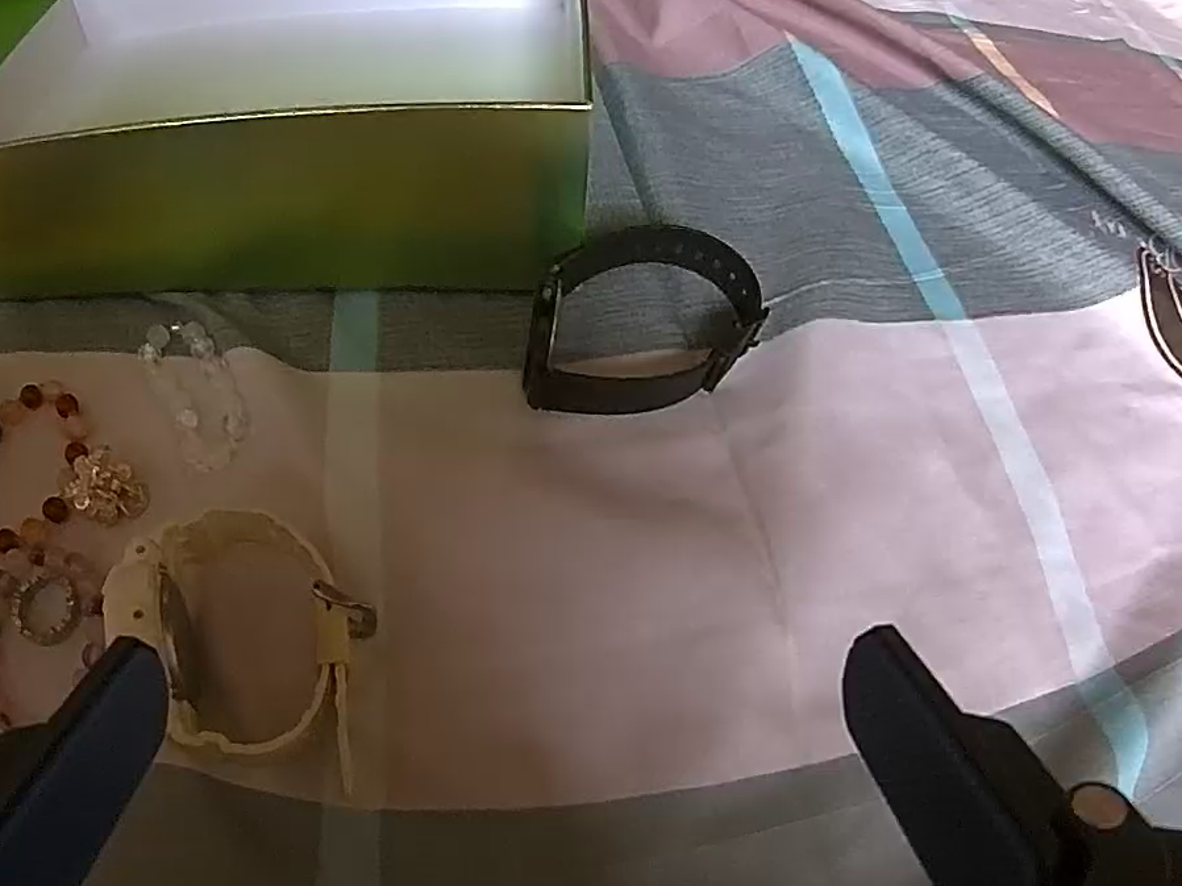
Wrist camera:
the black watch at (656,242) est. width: 7.3 cm
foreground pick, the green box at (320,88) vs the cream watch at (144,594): the cream watch
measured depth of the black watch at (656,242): 25.7 cm
